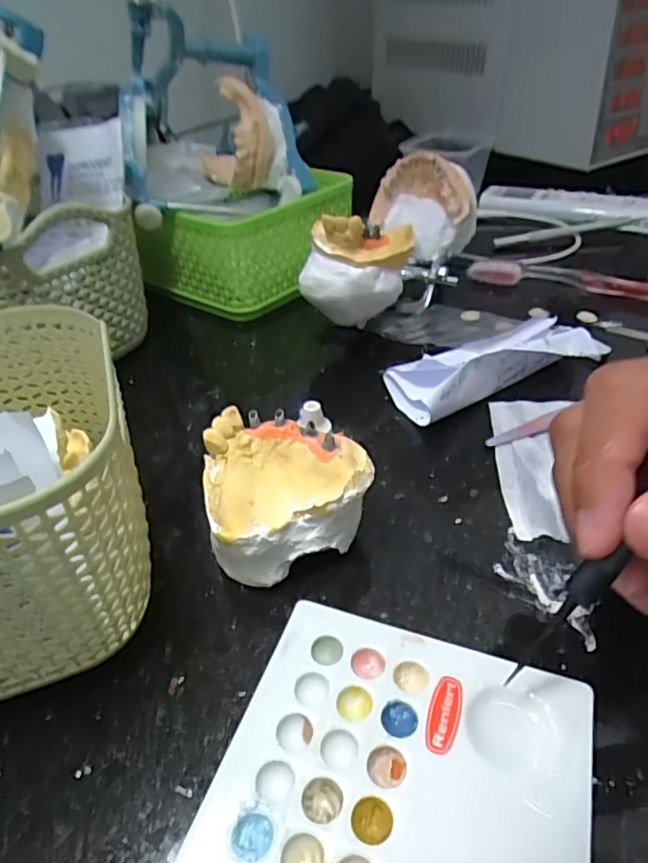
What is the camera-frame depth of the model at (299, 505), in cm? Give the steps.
Edges: (278, 412), (278, 583)
True size parallel to the image plane ≈ 6.7 cm
Size in pixels = 583 - 412 = 171 px
Focal length ≈ 560 px
Depth = focal length × true size / size in pixels = 560 × 6.7 / 171 = 21.9 cm
